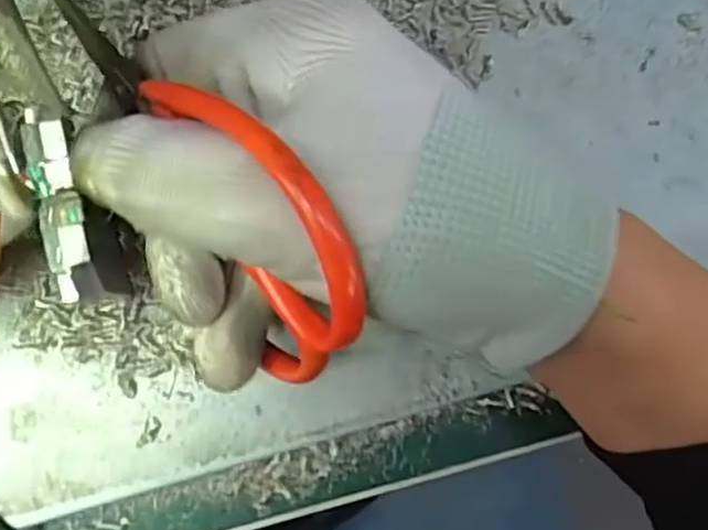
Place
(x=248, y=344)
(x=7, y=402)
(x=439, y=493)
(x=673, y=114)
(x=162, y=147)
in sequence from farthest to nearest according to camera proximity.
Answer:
1. (x=439, y=493)
2. (x=673, y=114)
3. (x=7, y=402)
4. (x=248, y=344)
5. (x=162, y=147)

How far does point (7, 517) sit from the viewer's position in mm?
206

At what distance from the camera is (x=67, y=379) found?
0.691ft

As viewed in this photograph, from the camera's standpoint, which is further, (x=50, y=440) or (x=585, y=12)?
(x=585, y=12)

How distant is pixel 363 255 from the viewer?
0.142m

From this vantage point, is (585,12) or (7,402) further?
(585,12)

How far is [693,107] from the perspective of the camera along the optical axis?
234 millimetres

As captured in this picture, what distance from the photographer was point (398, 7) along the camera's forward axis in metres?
0.226

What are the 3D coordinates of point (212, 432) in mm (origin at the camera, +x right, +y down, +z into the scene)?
(-42, 49, 213)

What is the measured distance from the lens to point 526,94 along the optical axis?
22.9 cm

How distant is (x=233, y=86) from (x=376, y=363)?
0.097 meters

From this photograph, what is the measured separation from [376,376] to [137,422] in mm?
71

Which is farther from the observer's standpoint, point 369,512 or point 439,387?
point 369,512

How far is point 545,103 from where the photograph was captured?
22.9 cm

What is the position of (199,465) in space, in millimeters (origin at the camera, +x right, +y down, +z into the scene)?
(-45, 59, 212)

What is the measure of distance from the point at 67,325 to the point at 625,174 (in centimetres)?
18.1

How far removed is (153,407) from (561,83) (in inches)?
6.53

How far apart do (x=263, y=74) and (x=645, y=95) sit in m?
0.142

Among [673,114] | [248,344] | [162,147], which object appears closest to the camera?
[162,147]

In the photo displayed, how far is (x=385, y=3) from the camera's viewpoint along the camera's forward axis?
226 millimetres

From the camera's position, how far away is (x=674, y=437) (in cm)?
17.5

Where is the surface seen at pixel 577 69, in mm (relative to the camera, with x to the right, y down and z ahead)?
(76, -66, 232)

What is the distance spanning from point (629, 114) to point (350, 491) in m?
0.156
